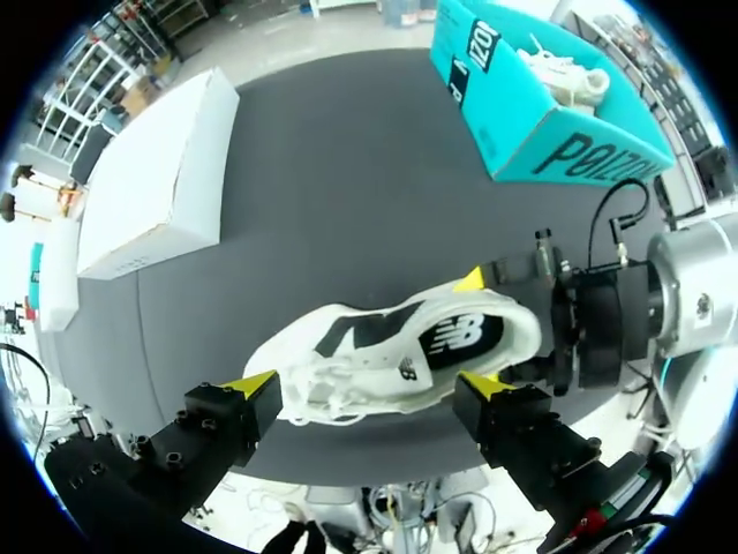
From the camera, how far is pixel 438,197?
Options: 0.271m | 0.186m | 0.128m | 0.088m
0.271m
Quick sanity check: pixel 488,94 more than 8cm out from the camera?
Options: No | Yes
Yes
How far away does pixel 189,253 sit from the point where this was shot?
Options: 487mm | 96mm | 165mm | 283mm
283mm
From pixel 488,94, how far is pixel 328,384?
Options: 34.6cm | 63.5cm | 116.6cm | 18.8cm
34.6cm
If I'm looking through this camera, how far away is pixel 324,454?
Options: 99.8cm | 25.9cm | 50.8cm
25.9cm
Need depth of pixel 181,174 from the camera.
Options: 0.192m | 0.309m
0.192m
